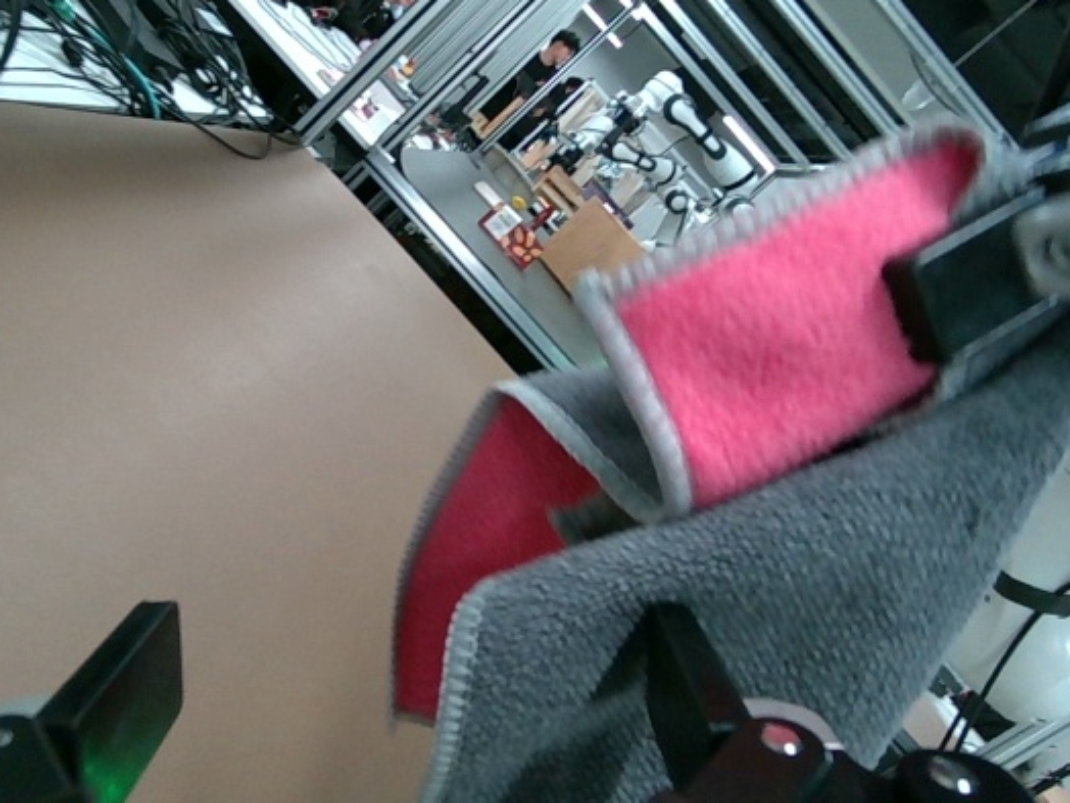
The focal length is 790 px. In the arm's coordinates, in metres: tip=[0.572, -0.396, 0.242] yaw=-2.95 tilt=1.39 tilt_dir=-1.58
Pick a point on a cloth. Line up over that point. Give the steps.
Cloth: at (703, 477)
Going straight down, the gripper lands at: (418, 620)
Error right in the image ≈ 0.010 m
Error up in the image ≈ -0.007 m (measured in the arm's xy plane; from this camera angle, the point appears above the landing spot)
Image right, in the arm's axes = (cos(yaw), sin(yaw)) = (cos(-2.95), sin(-2.95)) = (-0.982, -0.190)
Image up, in the arm's axes = (-sin(yaw), cos(yaw)) = (0.190, -0.982)
Move = error right · image right + error up · image up = 0.010 · (-0.982, -0.190) + (-0.007) · (0.190, -0.982) = (-0.011, 0.005) m
Goal = tip + move = (0.572, -0.396) + (-0.011, 0.005) = (0.561, -0.391) m
Distance to move = √((-0.011)² + 0.005²) = 0.012 m
Lined up to begin with (within 0.02 m)? 0.012 < 0.02, so yes
